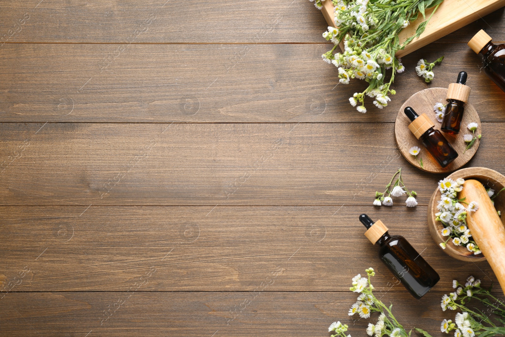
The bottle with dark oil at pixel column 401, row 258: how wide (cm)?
3.4 cm.
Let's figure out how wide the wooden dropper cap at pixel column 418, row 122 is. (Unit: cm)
2.3 cm.
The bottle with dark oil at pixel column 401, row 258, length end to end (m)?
0.105 m.
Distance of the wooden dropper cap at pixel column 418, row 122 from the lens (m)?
0.397 m.
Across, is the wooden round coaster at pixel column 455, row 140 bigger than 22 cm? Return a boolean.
False
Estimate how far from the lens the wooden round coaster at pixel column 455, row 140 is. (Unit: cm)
41.4 cm.
